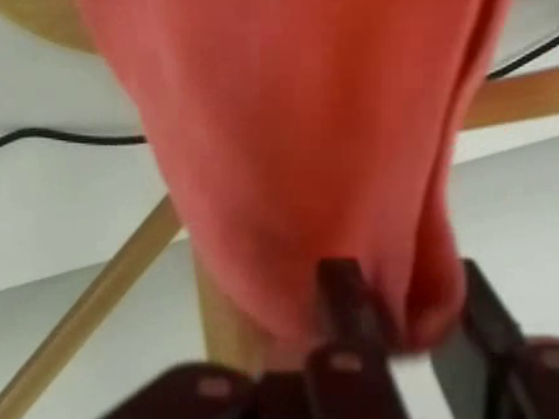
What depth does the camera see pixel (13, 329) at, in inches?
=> ~20.7 in
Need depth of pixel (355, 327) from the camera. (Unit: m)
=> ~0.140 m
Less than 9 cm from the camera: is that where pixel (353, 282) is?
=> no
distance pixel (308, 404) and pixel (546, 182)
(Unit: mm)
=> ~427 mm
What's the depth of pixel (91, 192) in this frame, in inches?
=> ~16.9 in
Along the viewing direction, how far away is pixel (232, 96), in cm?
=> ~17.4 cm
